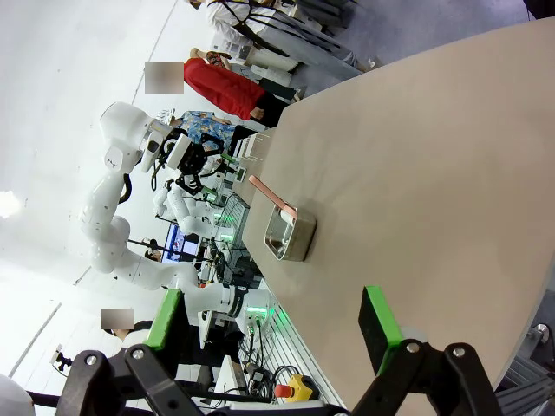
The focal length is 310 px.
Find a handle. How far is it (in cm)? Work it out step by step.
Pixel: (253, 179)
Opposite edges: (249, 176), (296, 217)
Size in the image = √((296 - 249)² + (217 - 176)²) = 62 px
Physical size ≈ 14.7 cm
Distance from the camera = focal length × physical size / size in the image = 310 × 14.7 / 62 = 73.5 cm
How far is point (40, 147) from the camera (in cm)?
376.2
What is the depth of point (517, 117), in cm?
28.0
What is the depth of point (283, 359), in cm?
97.6
